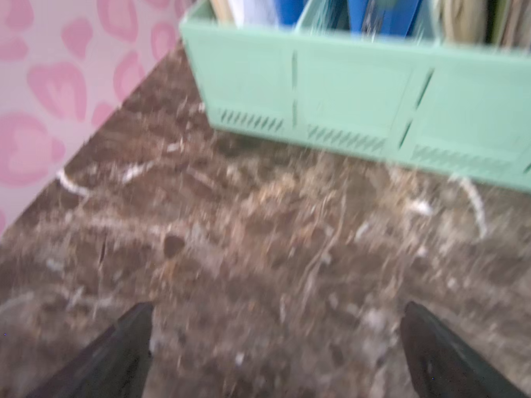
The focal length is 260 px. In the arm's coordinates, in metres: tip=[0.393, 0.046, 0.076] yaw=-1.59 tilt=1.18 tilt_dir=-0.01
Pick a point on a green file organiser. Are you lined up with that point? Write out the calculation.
Green file organiser: pixel (417, 106)
Going straight down, the gripper lands at: (279, 349)
Gap right in the image ≈ 0.091 m
Gap up in the image ≈ 0.117 m
Image right, in the arm's axes = (cos(yaw), sin(yaw)) = (cos(-1.59), sin(-1.59)) = (-0.019, -1.000)
Image up, in the arm's axes = (-sin(yaw), cos(yaw)) = (1.000, -0.019)
Move = gap right × image right + gap up × image up = 0.091 × (-0.019, -1.000) + 0.117 × (1.000, -0.019) = (0.115, -0.093) m
New position = tip + move = (0.393, 0.046) + (0.115, -0.093) = (0.508, -0.047) m
Distance to move = √(0.115² + (-0.093)²) = 0.148 m
Lined up (within 0.02 m)? 0.148 ≥ 0.02, so no
